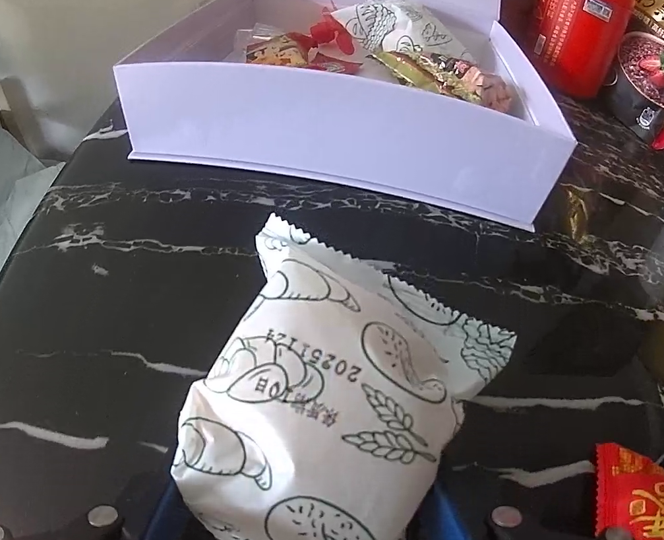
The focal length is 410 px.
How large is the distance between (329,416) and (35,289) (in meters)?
0.150

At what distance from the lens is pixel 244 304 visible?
15.3 centimetres

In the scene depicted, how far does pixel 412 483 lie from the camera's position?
0.079 metres

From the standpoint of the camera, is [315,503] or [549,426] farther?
[549,426]

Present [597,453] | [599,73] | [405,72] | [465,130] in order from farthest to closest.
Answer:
[599,73] > [405,72] > [465,130] > [597,453]

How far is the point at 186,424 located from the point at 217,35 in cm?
28.4

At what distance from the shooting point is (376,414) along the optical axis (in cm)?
8.4

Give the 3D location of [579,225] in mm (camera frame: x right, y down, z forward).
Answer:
(150, -32, 212)

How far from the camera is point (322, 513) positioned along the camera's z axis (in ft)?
0.240

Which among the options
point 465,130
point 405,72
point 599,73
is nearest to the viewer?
point 465,130

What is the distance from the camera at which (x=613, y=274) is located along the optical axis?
0.625ft

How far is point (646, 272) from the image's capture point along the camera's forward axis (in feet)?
0.650

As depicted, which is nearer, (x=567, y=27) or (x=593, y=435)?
(x=593, y=435)

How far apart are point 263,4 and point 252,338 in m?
0.349

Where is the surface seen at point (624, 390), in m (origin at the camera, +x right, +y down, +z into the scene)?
(0.137, 0.049, 0.146)

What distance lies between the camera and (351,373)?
0.290ft

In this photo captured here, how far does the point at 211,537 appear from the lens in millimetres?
99

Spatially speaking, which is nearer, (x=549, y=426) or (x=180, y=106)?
(x=549, y=426)

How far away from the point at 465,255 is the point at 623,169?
0.747 ft

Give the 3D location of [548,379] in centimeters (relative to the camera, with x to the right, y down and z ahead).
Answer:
(9.0, 4.2, 14.6)

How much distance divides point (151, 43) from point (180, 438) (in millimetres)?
208

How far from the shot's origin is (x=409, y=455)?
0.267 feet

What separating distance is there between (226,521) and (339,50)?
33.9 centimetres
